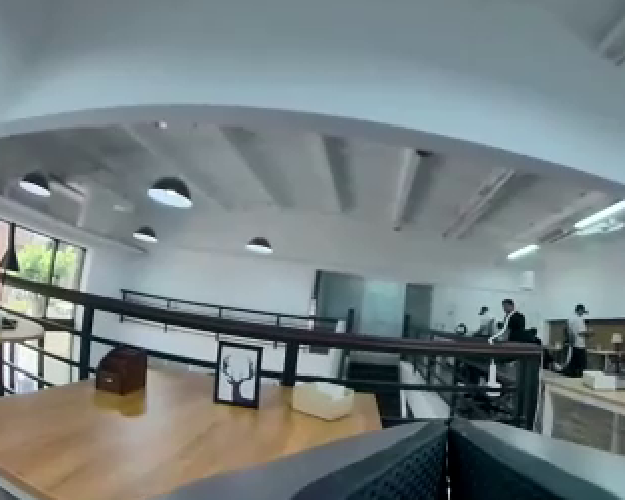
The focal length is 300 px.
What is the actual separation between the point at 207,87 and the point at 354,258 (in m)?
4.475

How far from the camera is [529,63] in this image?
1.645 m

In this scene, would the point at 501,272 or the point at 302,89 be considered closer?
the point at 302,89

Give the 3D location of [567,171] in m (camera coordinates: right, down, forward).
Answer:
(1.566, -0.555, 1.452)

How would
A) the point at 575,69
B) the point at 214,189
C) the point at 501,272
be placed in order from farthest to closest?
the point at 214,189 → the point at 501,272 → the point at 575,69

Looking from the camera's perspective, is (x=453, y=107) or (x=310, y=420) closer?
(x=310, y=420)

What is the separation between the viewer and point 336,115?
67.99 inches

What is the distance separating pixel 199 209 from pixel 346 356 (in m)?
4.447

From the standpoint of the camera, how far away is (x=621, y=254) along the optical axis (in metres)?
3.489

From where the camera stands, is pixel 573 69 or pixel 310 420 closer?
pixel 310 420

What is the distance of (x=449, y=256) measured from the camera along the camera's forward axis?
18.584 feet

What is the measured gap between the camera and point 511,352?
1315 mm

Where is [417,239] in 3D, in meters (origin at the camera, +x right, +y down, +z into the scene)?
(2.030, -0.218, 5.831)

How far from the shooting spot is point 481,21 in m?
1.782

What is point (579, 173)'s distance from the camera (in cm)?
142.6

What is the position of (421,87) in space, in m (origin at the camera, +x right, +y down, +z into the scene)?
(0.600, -1.033, 1.707)

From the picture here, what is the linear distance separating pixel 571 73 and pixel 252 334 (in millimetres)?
2818

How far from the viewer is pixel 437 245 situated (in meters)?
5.730

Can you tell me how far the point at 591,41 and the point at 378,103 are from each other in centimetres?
210.7

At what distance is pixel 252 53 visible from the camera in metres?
1.974

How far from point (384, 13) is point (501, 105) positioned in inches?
43.88

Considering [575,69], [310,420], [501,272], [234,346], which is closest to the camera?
[310,420]

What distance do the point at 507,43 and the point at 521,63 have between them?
0.212 meters
